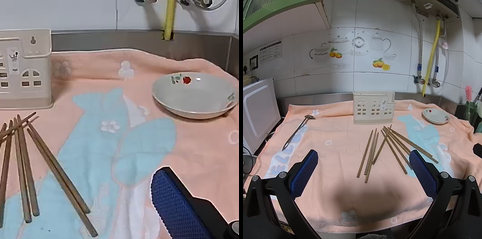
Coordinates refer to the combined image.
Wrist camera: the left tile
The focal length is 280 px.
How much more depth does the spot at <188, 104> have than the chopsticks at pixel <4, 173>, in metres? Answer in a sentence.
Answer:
With the chopsticks at pixel <4, 173> set to zero depth, the spot at <188, 104> sits at 0.207 meters.
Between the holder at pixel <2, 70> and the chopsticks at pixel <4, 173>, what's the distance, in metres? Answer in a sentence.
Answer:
The holder at pixel <2, 70> and the chopsticks at pixel <4, 173> sit about 0.210 meters from each other.
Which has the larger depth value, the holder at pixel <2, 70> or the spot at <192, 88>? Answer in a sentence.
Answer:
Measured from the camera, the farther of the holder at pixel <2, 70> and the spot at <192, 88> is the spot at <192, 88>.
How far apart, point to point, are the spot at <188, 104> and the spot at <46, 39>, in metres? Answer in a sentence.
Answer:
Going straight from the spot at <188, 104> to the spot at <46, 39> covers 0.312 meters.
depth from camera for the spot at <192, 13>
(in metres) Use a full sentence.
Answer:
The distance between the camera and the spot at <192, 13> comes out to 0.646 meters.
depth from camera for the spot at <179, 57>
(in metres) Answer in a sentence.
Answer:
The z-distance from the camera to the spot at <179, 57> is 0.668 meters.
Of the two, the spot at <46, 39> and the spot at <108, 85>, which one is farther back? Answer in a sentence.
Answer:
Of the pair the spot at <46, 39> and the spot at <108, 85>, the one farther out is the spot at <108, 85>.
